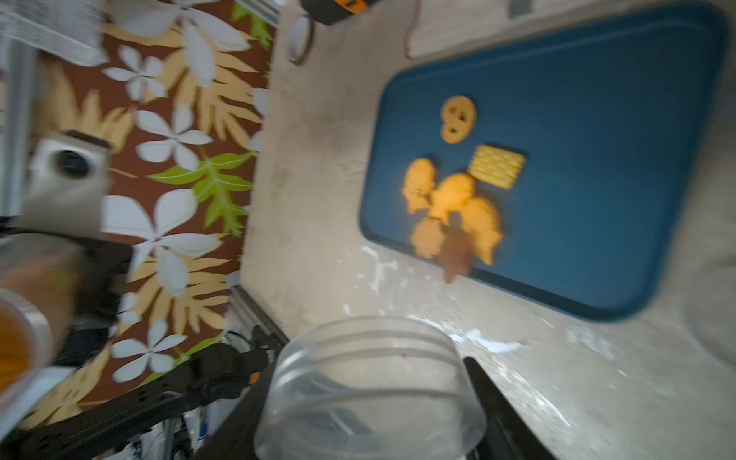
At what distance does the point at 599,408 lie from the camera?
202 millimetres

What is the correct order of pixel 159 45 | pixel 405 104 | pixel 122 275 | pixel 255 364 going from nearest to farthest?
pixel 122 275 < pixel 405 104 < pixel 255 364 < pixel 159 45

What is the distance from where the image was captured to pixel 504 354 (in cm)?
25.1

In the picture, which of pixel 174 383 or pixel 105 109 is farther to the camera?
pixel 105 109

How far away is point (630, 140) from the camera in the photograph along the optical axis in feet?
0.644

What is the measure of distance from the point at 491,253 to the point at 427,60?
0.804 feet

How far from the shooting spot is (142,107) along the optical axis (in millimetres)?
567

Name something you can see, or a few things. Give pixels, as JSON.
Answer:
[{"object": "clear lid", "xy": [370, 381]}]

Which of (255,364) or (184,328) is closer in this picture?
(255,364)

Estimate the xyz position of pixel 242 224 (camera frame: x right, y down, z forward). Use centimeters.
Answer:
(-36.8, -1.3, 76.4)

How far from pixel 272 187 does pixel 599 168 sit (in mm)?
595

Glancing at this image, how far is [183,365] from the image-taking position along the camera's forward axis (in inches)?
18.08

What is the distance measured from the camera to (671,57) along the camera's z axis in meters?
0.185

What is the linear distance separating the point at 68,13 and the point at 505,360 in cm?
71.1

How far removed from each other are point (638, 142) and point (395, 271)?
0.839 feet

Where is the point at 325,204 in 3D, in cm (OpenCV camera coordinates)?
(-7.5, -4.2, 47.3)

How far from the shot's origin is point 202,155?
0.662m

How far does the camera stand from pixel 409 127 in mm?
344
